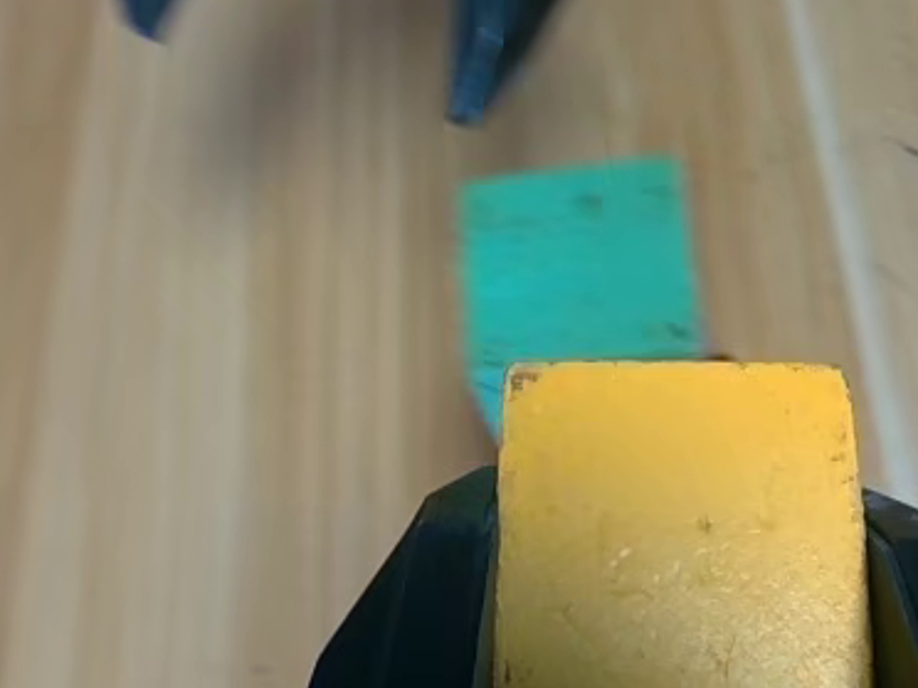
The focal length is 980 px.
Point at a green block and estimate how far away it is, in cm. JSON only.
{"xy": [578, 262], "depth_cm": 16.6}
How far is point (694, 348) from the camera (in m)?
0.157
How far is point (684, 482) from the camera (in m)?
0.103
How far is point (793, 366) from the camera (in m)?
0.107
